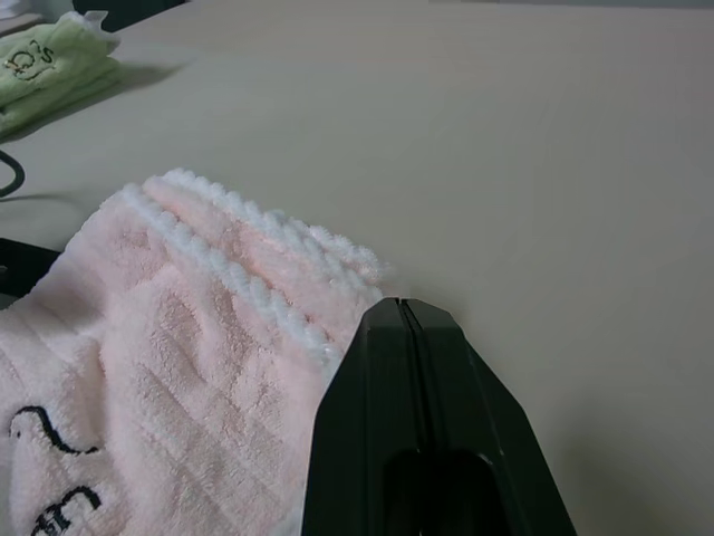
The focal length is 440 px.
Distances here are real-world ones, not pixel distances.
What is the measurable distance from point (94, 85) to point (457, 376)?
505 mm

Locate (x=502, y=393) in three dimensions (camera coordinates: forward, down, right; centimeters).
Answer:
(6.7, 1.9, 2.3)

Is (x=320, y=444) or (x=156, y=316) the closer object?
(x=320, y=444)

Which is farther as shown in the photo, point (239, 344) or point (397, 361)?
point (239, 344)

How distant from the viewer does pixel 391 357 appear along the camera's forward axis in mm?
68

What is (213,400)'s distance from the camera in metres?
0.13

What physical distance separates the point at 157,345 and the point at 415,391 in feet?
0.34

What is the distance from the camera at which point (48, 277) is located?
0.18 metres

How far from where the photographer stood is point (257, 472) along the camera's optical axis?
117 mm

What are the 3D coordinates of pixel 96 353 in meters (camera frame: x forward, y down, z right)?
(0.147, 0.029, -0.086)

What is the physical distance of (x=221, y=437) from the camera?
0.12 m

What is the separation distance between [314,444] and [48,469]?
0.340ft

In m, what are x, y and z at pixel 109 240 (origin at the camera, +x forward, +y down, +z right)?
(0.173, -0.011, -0.096)

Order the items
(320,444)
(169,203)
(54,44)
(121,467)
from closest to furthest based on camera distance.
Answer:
1. (320,444)
2. (121,467)
3. (169,203)
4. (54,44)

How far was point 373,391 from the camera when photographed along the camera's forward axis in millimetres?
63

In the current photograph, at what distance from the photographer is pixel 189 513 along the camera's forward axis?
0.11 metres

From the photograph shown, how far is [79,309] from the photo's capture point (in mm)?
169

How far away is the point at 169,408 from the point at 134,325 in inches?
1.43

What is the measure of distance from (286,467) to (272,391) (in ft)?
0.07

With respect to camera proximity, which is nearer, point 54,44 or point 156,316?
point 156,316

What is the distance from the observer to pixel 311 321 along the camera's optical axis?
0.13 meters

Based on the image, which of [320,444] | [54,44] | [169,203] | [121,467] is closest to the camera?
[320,444]

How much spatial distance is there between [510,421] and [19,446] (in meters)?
0.14
